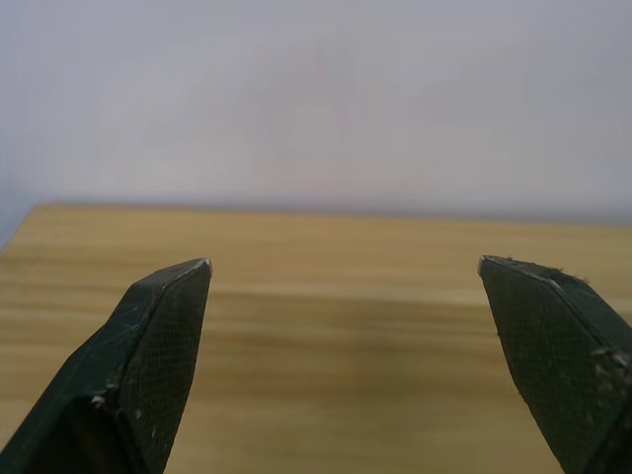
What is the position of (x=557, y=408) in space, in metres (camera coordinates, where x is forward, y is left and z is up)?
(0.070, -0.044, -0.031)

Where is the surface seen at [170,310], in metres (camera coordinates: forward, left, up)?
(0.075, 0.028, -0.014)

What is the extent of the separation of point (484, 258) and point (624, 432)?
0.052 meters

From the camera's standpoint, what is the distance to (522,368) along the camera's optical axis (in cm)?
8.1

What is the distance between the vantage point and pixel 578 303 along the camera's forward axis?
0.068m

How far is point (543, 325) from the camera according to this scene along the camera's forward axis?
2.92 inches

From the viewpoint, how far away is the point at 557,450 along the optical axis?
70 mm

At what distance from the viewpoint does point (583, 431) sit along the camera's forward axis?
0.064m

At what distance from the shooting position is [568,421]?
6.7 centimetres

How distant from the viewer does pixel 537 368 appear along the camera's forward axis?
0.248 ft

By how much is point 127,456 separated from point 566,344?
2.95 inches

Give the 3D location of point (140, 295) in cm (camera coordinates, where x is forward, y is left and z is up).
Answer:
(7.3, 3.3, -1.1)

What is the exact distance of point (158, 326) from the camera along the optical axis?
0.069m

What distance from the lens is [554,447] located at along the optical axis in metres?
0.070

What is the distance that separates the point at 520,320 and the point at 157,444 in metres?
0.075
